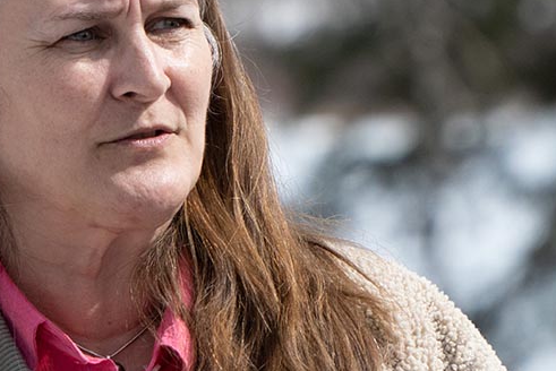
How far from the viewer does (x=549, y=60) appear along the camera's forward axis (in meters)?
13.3

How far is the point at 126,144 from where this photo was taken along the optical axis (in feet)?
11.8

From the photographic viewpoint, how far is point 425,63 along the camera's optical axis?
43.4 feet

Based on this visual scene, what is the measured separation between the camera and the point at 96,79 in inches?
141

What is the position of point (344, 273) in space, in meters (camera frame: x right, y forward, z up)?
(0.09, 4.01, -0.12)

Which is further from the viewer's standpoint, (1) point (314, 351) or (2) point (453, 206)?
(2) point (453, 206)

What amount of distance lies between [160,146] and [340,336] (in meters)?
0.38

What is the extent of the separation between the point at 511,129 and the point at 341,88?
88 centimetres

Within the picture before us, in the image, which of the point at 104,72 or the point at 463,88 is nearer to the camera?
the point at 104,72

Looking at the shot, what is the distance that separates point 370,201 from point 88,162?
35.5 ft

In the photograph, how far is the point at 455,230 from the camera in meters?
14.2

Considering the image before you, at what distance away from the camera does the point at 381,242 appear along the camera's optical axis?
4536 millimetres

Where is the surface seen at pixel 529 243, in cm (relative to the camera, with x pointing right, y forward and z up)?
(123, 1388, -28)

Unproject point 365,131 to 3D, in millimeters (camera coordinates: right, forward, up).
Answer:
(440, 14307, 271)

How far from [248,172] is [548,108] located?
945cm

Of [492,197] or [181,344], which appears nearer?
[181,344]

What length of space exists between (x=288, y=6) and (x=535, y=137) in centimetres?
156

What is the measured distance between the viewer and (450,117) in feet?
44.6

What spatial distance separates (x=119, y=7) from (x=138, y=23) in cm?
4

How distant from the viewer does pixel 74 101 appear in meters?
3.57

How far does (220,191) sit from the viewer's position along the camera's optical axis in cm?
405
